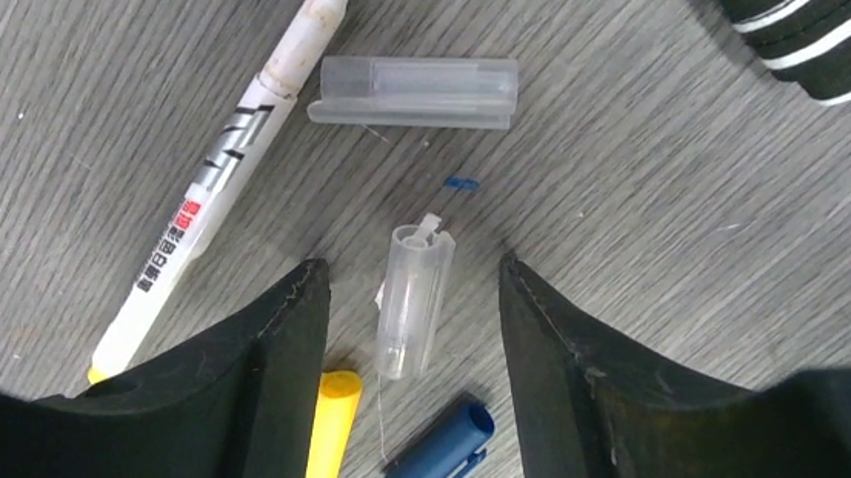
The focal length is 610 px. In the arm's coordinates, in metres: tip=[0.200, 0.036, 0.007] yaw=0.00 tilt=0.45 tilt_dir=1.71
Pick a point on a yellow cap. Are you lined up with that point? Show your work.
Yellow cap: at (339, 395)
Where the gripper would land: (409, 271)
Error right in the image ≈ -0.018 m
Error up in the image ≈ -0.033 m
Image right, in the arm's axes = (cos(yaw), sin(yaw)) = (cos(0.00), sin(0.00)) = (1.000, 0.000)
Image up, in the arm's axes = (-sin(yaw), cos(yaw)) = (0.000, 1.000)
Move = error right × image right + error up × image up = -0.018 × (1.000, 0.000) + (-0.033) × (0.000, 1.000) = (-0.018, -0.033) m
Goal = tip + move = (0.200, 0.036) + (-0.018, -0.033) = (0.182, 0.003) m
Length of the move = √((-0.018)² + (-0.033)²) = 0.038 m
Lined up (within 0.02 m)? 0.038 ≥ 0.02, so no
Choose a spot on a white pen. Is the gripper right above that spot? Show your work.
White pen: at (263, 108)
Where the gripper would land: (409, 271)
Error right in the image ≈ -0.029 m
Error up in the image ≈ 0.043 m
Image right, in the arm's axes = (cos(yaw), sin(yaw)) = (cos(0.00), sin(0.00)) = (1.000, 0.000)
Image up, in the arm's axes = (-sin(yaw), cos(yaw)) = (0.000, 1.000)
Move = error right × image right + error up × image up = -0.029 × (1.000, 0.000) + 0.043 × (0.000, 1.000) = (-0.029, 0.043) m
Goal = tip + move = (0.200, 0.036) + (-0.029, 0.043) = (0.171, 0.079) m
Length of the move = √((-0.029)² + 0.043²) = 0.052 m
Lined up (within 0.02 m)? 0.052 ≥ 0.02, so no
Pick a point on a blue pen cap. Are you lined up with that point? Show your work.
Blue pen cap: at (448, 454)
Where the gripper would land: (409, 271)
Error right in the image ≈ 0.011 m
Error up in the image ≈ -0.054 m
Image right, in the arm's axes = (cos(yaw), sin(yaw)) = (cos(0.00), sin(0.00)) = (1.000, 0.000)
Image up, in the arm's axes = (-sin(yaw), cos(yaw)) = (0.000, 1.000)
Move = error right × image right + error up × image up = 0.011 × (1.000, 0.000) + (-0.054) × (0.000, 1.000) = (0.011, -0.054) m
Goal = tip + move = (0.200, 0.036) + (0.011, -0.054) = (0.211, -0.018) m
Length of the move = √(0.011² + (-0.054)²) = 0.055 m
Lined up (within 0.02 m)? 0.055 ≥ 0.02, so no
